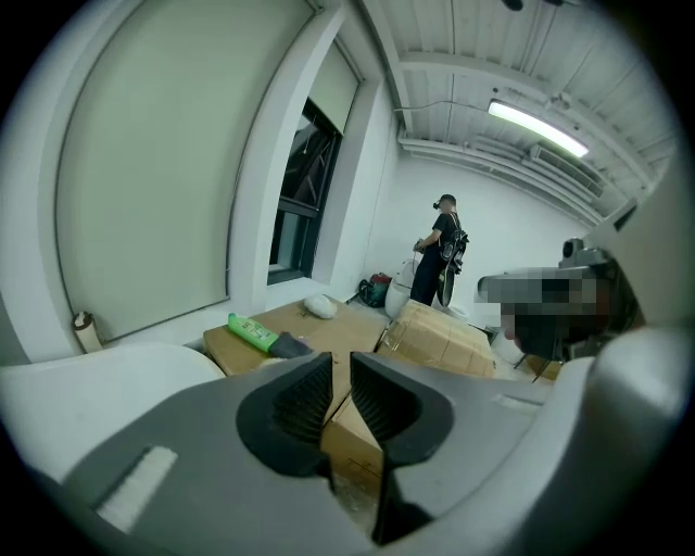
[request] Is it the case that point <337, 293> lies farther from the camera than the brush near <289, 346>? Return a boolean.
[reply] True
